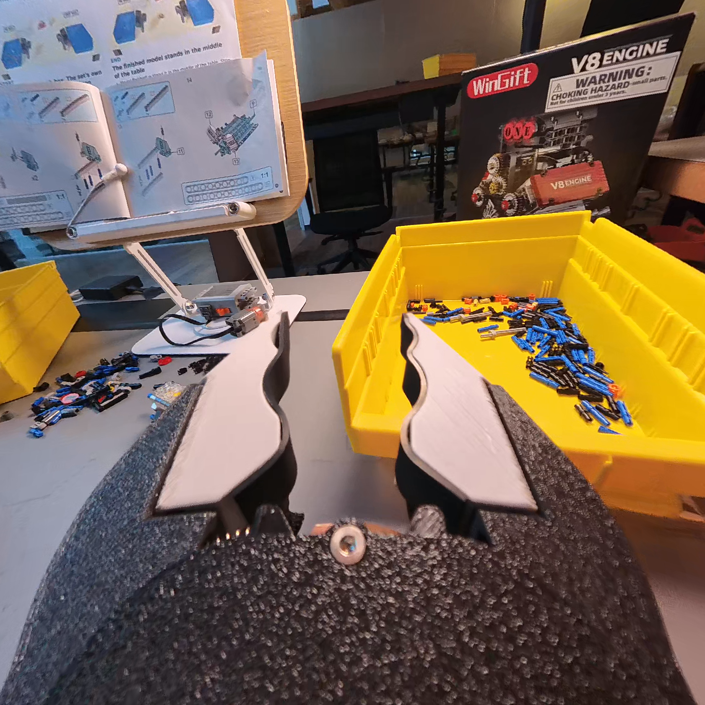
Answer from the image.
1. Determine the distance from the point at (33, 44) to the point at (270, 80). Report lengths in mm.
Around 260 millimeters
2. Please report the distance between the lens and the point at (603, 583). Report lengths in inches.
Around 2.1 inches
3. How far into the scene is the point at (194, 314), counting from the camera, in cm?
Around 48.9 centimeters
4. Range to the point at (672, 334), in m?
Around 0.204 meters
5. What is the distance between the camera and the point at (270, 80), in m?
Around 0.290 meters
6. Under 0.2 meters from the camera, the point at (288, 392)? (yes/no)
No
